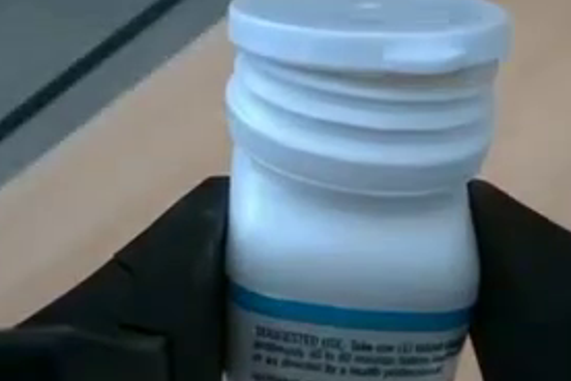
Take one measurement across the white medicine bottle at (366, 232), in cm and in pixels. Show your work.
Physical span ≈ 3.3 cm
Edge pixels: (230, 227), (474, 236)
Apparent span = √((474 - 230)² + (236 - 227)²) = 244 px
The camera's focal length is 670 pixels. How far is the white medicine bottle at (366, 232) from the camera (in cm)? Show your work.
Depth = focal length × physical span / apparent span = 670 × 3.3 / 244 = 9.1 cm
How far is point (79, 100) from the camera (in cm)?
143.7
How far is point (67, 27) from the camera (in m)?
1.601
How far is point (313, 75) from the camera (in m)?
0.081
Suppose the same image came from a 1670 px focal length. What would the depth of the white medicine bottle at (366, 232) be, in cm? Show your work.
Depth = focal length × physical span / apparent span = 1670 × 3.3 / 244 = 22.6 cm
